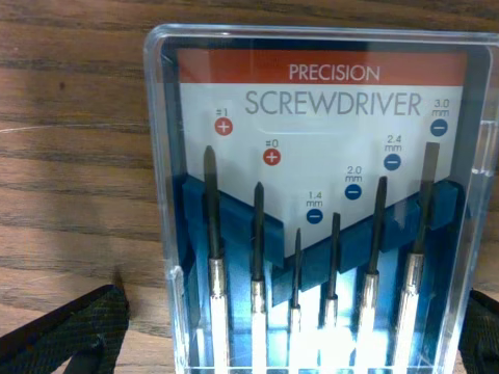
How far left or right of the fingertips is the screwdriver at (409, 301)? Answer in a sentence.
Measured sideways from the fingers, the position of the screwdriver at (409, 301) is 32 mm to the right.
How far off is the screwdriver at (409, 301) from whoever took this picture? Answer in a sentence.
The distance from the camera to the screwdriver at (409, 301) is 91 mm.
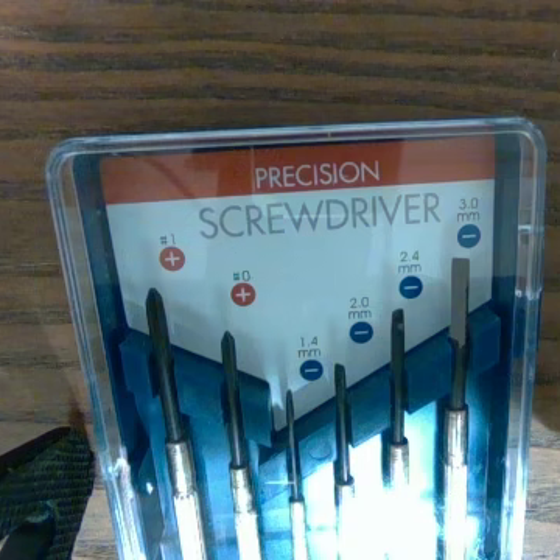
How far left or right of the fingertips is the screwdriver at (179, 442)? Answer in a sentence.
Measured sideways from the fingers, the position of the screwdriver at (179, 442) is 26 mm to the left.
How far off is the blue screwdriver-set case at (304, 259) from whoever took this picture? Answer in a sentence.
The distance from the camera to the blue screwdriver-set case is 86 mm.
